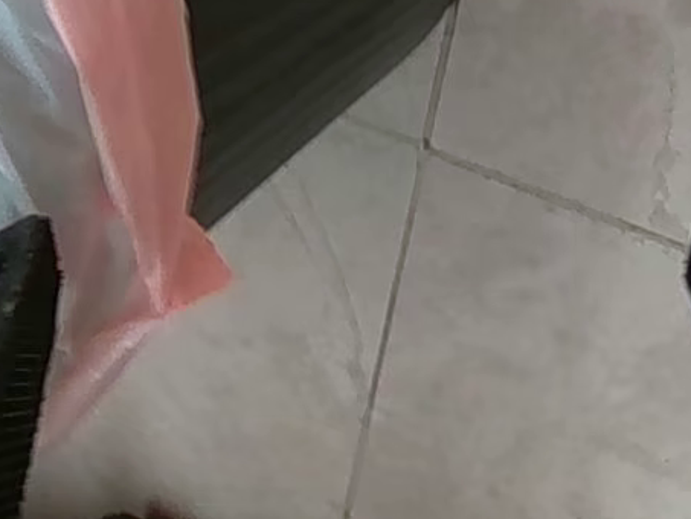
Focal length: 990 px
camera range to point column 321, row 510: 51.6 cm
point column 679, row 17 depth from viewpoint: 31.3 cm
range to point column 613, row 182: 35.2 cm
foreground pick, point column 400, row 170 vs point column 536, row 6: point column 536, row 6
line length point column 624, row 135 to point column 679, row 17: 4.4 cm
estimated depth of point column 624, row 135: 34.0 cm
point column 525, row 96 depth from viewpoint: 35.3 cm
